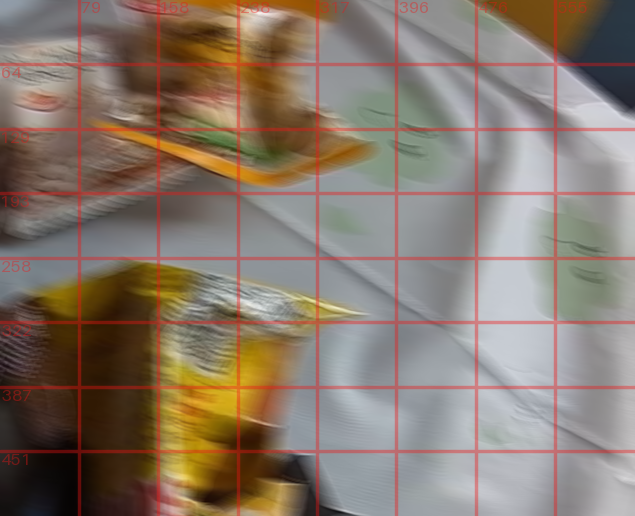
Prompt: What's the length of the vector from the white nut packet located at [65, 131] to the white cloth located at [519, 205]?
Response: 17.4 cm

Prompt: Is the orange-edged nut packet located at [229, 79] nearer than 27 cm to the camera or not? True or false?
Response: True

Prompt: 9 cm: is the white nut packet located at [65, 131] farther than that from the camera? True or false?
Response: True

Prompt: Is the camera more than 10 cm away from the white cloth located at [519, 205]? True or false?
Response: True

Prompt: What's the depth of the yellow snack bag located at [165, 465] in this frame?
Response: 8.1 cm

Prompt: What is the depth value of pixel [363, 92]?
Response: 21.7 cm

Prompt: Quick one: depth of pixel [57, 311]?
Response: 11.0 cm

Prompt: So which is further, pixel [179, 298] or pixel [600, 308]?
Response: Pixel [600, 308]

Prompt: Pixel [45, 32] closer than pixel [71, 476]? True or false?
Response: False

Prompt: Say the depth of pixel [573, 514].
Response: 14.8 cm

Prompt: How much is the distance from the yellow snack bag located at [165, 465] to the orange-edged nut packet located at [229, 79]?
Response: 11.9 cm

